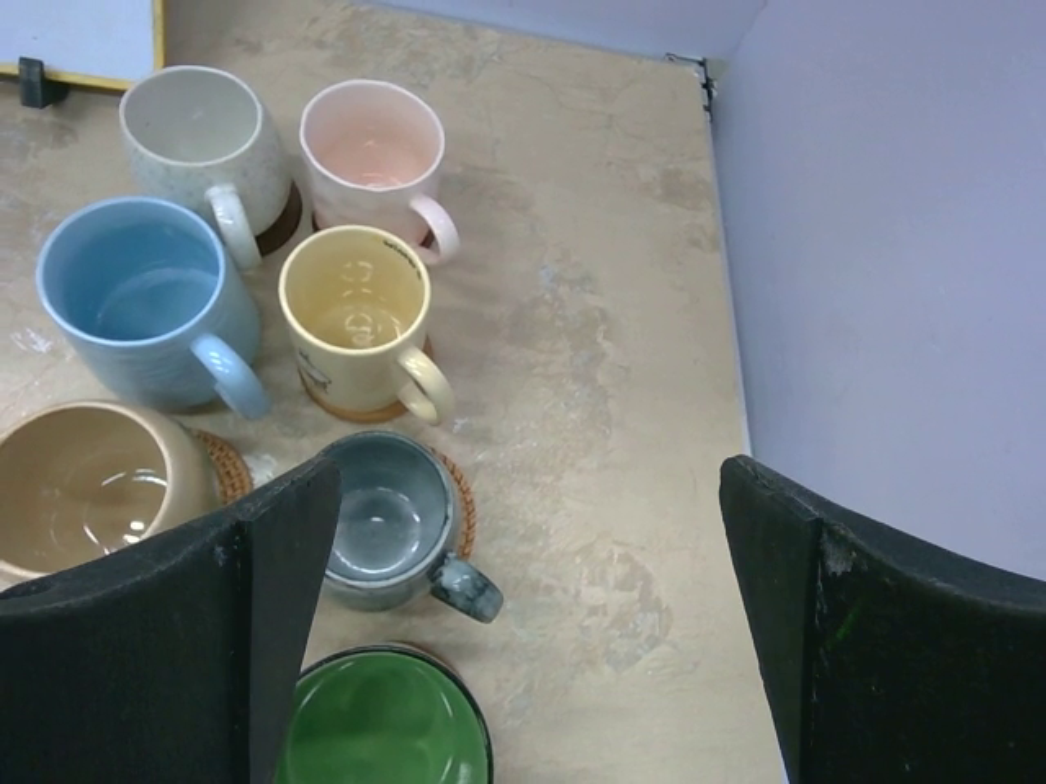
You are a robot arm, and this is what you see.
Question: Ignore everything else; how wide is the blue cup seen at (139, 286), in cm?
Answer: 9.2 centimetres.

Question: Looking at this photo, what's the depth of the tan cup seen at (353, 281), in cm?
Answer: 40.2 centimetres.

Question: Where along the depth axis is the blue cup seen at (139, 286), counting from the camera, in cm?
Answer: 40.8 centimetres.

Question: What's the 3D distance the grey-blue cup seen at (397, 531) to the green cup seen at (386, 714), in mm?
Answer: 131 millimetres.

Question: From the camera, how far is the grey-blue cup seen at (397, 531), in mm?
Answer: 396 millimetres.

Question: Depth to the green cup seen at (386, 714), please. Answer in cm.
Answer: 27.9 centimetres.

